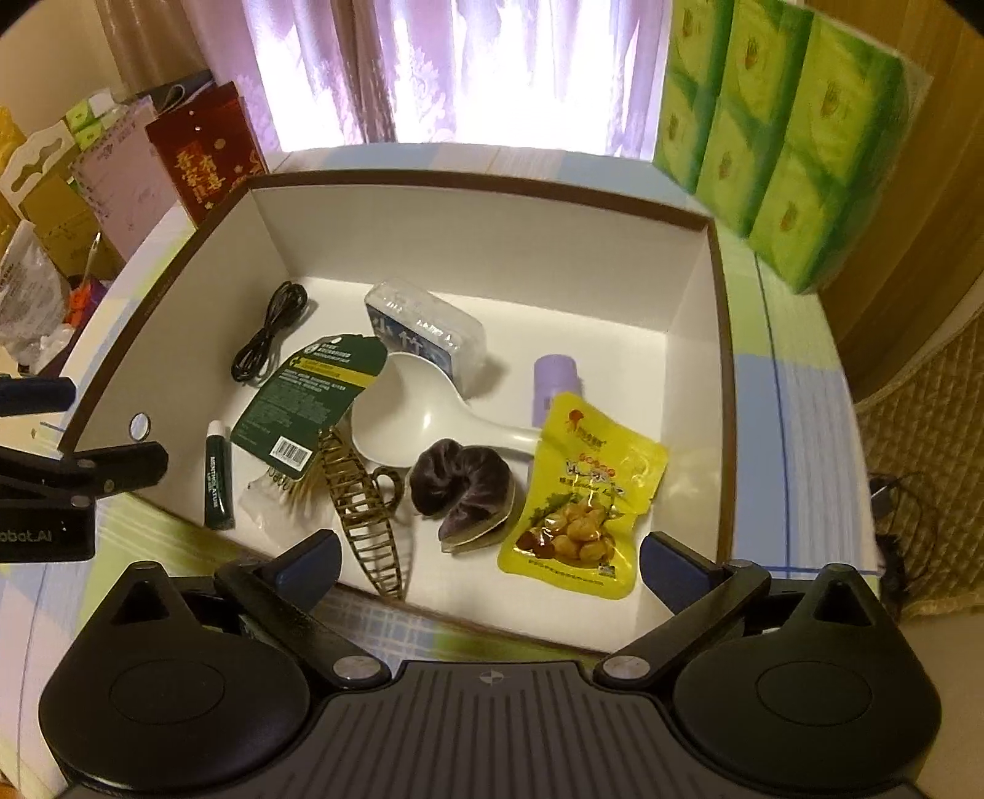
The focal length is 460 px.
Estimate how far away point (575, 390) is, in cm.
29.4
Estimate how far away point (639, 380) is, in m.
0.323
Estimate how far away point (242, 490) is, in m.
0.292
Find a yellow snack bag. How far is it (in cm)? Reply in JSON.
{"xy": [596, 472], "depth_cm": 26.5}
